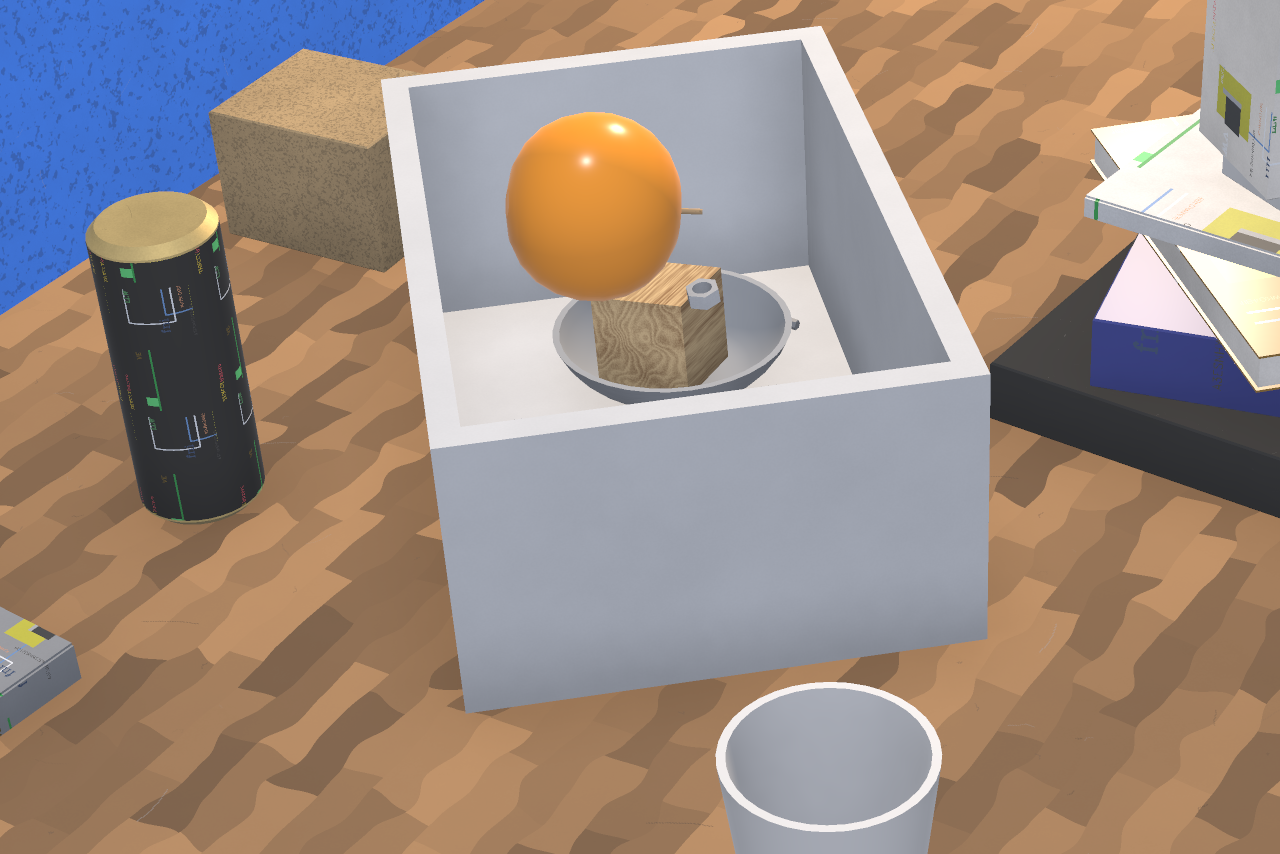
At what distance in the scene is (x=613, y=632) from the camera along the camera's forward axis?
0.944 m

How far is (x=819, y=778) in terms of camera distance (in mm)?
830

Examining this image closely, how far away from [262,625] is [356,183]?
0.281m

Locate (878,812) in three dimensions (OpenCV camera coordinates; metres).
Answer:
(0.078, 0.125, 0.829)

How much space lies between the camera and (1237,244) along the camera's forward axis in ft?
3.388

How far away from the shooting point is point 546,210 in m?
1.043

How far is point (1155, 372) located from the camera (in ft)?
3.419

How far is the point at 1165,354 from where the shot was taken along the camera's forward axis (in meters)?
1.036

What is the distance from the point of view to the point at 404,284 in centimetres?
122.4

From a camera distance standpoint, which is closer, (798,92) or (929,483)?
(929,483)

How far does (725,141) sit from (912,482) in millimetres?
289

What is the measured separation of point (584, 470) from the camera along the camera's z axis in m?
0.903

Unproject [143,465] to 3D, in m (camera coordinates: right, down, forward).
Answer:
(-0.205, 0.016, 1.056)

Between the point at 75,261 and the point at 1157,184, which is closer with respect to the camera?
the point at 1157,184

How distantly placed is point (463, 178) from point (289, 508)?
182 mm

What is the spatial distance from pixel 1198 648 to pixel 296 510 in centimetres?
37.5

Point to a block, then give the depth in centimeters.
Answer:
(661,332), 108.5 centimeters

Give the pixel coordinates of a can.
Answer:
(176, 355)
